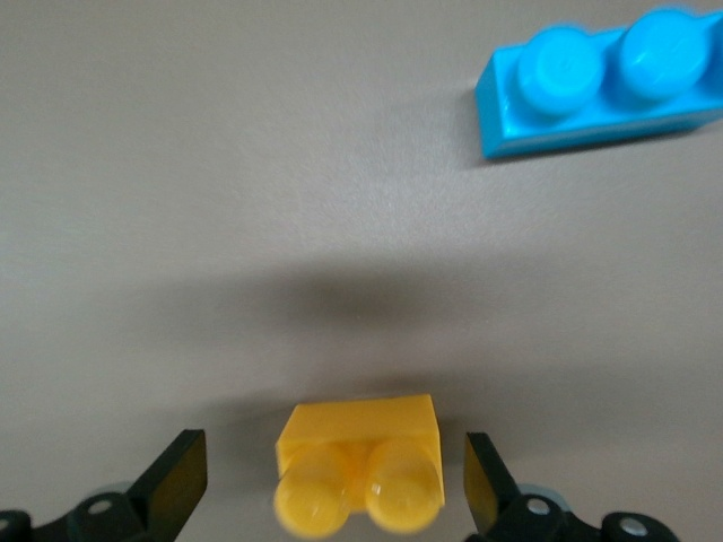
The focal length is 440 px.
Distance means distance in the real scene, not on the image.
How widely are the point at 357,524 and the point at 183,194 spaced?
0.17 metres

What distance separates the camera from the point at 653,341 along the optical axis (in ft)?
0.64

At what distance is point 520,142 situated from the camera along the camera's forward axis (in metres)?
0.16

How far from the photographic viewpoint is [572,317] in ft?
0.64

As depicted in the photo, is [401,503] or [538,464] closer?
[401,503]

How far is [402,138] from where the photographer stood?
189 mm

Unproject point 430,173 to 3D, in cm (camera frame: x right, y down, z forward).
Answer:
(2.9, -4.5, 19.0)

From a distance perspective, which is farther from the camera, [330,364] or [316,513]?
[330,364]

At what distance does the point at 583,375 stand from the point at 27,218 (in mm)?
262

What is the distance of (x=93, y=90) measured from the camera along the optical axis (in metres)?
0.19

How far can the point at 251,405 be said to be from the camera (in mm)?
203

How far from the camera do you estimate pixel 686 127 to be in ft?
0.58

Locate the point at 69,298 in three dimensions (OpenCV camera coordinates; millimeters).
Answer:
(-137, 11, 201)

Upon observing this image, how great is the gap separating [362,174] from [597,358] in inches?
5.26

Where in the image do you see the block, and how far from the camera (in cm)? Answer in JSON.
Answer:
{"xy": [363, 463], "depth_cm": 16.2}

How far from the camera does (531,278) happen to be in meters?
0.19

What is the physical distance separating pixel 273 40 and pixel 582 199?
15.0 centimetres
